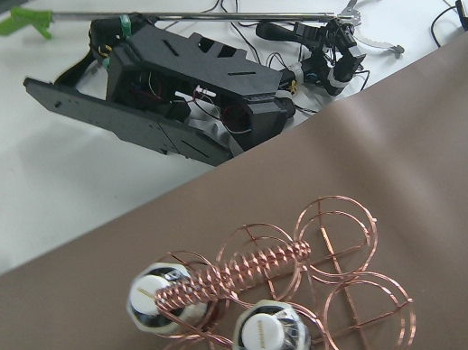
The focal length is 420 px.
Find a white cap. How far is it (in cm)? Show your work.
Location: (262, 333)
Edges: (241, 333), (284, 333)
Size in the image = 284 - 241 = 43 px
Actual size ≈ 3.7 cm
Depth = focal length × actual size / size in the image = 420 × 3.7 / 43 = 36.1 cm
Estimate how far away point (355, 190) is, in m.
0.574
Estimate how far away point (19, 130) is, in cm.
83.6
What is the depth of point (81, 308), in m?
0.578
